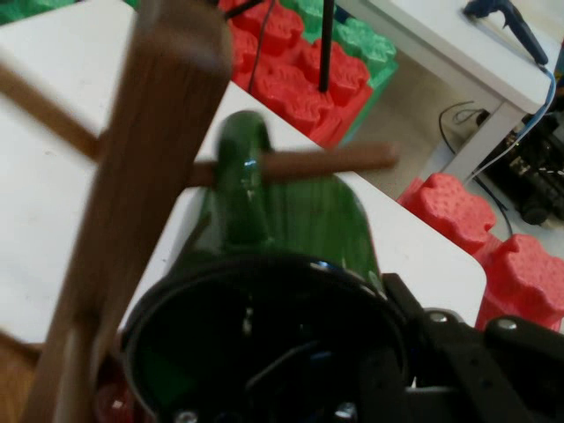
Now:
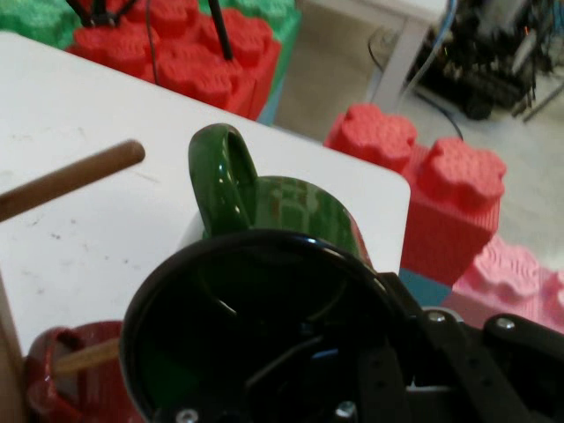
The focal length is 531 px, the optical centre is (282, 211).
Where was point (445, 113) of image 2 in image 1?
[500, 207]
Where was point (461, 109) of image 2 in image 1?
[517, 208]
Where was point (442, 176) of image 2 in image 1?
[514, 275]
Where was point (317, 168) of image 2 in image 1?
[394, 228]
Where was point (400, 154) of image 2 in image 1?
[476, 238]
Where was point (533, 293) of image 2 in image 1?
out of view
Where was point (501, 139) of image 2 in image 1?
[550, 249]
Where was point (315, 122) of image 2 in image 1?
[370, 176]
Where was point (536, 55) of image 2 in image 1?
out of view
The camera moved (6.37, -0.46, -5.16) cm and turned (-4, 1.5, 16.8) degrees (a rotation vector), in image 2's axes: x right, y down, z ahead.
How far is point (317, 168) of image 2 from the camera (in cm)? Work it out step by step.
Same point in image 1: (394, 228)
Lens distortion: small
Corrected for the turn = (394, 228) rotated by (4, -1.5, -16.8) degrees = (375, 160)
Parallax in x = 375 - 317 = 58 px
Pixels from centre = 375 - 282 = 93 px
Depth = (focal length · move right - pixels from centre · move ahead) / parallax = (531 · 6.37 - 93 · (-5.16)) / 58 = (3382.47 - (-479.88)) / 58 = 3862.35 / 58 = 66.6 cm
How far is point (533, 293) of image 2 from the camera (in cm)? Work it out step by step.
Same point in image 1: out of view, so can't triangulate
Depth by eye ≈ 91.3 cm
